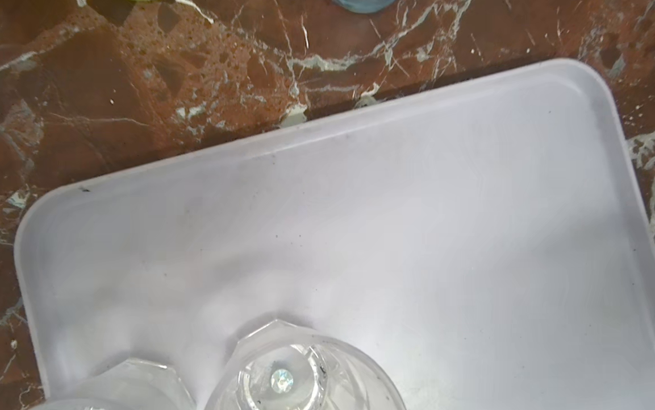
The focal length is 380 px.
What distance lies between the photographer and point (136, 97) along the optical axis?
0.227m

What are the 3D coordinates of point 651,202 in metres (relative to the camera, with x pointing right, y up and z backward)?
(0.222, 0.000, -0.301)

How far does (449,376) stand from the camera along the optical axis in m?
0.251

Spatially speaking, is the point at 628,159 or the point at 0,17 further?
the point at 628,159

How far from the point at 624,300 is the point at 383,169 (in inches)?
7.23

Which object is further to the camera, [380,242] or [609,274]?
[609,274]

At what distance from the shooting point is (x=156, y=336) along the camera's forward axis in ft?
0.695

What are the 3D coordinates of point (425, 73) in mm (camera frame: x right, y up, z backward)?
(63, 81, -273)

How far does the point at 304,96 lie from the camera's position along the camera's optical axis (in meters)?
0.252

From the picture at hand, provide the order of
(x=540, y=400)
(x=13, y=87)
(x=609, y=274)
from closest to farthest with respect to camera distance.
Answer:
(x=13, y=87), (x=540, y=400), (x=609, y=274)

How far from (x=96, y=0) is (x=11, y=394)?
0.747 feet

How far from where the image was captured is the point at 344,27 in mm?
263

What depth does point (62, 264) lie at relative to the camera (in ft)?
0.668

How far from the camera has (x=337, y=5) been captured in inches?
10.40

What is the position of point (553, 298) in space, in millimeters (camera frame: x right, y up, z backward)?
(146, -58, -273)

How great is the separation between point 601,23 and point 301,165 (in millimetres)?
238

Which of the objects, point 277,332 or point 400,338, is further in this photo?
point 400,338

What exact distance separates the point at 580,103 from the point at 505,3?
82 millimetres

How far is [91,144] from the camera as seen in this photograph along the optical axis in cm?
21.8

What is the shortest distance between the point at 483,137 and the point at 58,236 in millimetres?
274

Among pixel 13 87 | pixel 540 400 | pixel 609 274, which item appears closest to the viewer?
pixel 13 87

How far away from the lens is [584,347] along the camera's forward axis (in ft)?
0.900

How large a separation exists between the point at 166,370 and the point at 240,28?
0.204 metres
